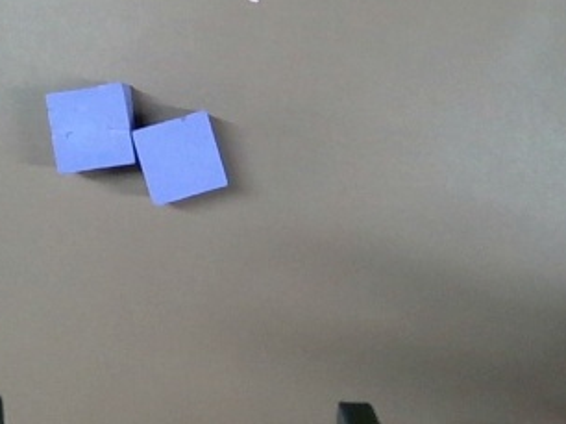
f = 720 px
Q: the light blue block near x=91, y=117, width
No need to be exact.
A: About 60 mm
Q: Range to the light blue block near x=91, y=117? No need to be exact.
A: About 537 mm
